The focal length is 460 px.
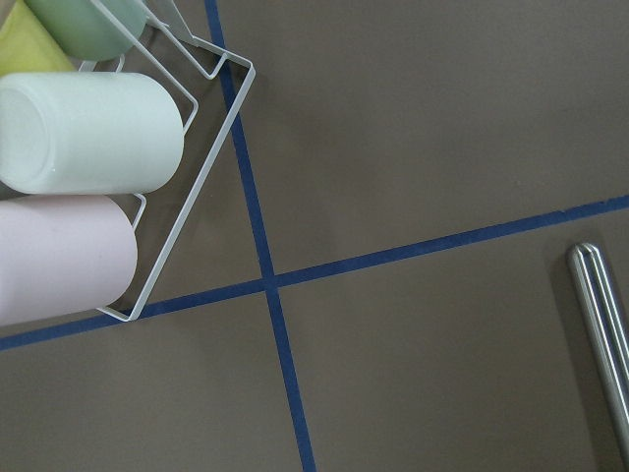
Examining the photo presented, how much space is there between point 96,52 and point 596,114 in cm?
36.6

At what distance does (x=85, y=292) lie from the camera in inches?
10.00

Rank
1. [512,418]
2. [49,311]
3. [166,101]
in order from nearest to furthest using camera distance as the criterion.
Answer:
[49,311] < [166,101] < [512,418]

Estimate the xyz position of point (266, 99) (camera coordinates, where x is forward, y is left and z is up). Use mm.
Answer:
(377, 40, 114)

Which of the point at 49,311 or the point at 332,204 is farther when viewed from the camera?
the point at 332,204

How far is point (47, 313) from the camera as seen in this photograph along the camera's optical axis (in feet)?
0.79

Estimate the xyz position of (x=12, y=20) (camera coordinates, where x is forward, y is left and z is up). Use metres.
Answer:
(0.228, 0.152, 0.110)

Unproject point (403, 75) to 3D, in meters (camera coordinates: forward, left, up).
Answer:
(0.372, -0.072, 0.133)

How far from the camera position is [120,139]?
0.25m

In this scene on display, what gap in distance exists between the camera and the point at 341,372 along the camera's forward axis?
353mm

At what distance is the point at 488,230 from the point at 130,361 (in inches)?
11.84

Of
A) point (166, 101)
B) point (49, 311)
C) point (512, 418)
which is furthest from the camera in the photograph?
point (512, 418)

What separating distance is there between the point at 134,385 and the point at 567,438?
0.33 m

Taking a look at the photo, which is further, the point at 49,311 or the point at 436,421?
the point at 436,421

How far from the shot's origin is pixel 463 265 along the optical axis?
1.166 ft

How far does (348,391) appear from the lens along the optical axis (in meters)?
0.35

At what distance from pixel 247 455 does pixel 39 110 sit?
0.28 metres

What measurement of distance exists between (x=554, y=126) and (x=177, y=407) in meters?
0.37

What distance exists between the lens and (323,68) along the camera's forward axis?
1.236 feet

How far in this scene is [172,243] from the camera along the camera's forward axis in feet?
1.21

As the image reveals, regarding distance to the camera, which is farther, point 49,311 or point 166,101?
point 166,101

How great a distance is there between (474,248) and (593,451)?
173 millimetres

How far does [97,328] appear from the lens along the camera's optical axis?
1.201 ft
